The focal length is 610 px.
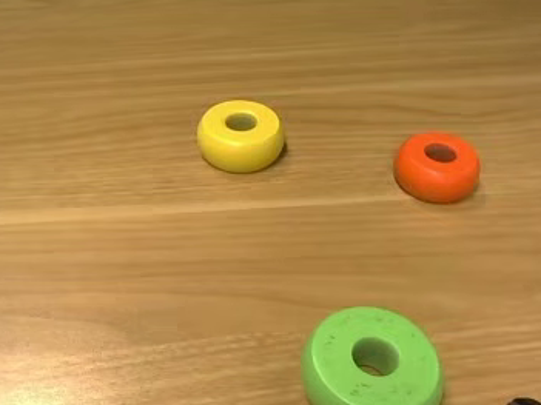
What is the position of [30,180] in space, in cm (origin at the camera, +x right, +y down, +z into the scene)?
(-13.1, -1.2, 31.8)

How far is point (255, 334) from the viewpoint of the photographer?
0.254 metres

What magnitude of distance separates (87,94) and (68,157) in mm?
68

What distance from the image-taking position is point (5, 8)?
0.472 meters

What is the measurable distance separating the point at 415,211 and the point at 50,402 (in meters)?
0.201

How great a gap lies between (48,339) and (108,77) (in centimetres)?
21.3

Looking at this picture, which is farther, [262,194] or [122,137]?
[122,137]

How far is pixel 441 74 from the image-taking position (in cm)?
42.9

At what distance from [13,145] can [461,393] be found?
0.268 m

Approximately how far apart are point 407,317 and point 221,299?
82 mm

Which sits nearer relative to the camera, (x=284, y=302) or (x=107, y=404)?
(x=107, y=404)

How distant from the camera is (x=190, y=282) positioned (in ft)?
0.895

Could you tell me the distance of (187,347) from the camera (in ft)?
0.808

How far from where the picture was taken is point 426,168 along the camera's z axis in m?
0.319

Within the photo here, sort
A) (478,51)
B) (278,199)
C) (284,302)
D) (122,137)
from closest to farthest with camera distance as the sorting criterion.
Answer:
(284,302)
(278,199)
(122,137)
(478,51)

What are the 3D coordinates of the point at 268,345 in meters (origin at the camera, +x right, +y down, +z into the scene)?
(-0.001, 0.060, 0.251)

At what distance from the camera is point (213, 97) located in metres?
0.391

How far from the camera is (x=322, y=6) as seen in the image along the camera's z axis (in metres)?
0.502

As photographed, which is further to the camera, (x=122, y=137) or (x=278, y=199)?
(x=122, y=137)

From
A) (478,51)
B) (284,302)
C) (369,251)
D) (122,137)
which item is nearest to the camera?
(284,302)

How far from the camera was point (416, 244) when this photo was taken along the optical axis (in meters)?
0.303

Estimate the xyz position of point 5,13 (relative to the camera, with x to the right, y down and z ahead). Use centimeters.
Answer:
(-21.1, -15.2, 46.7)
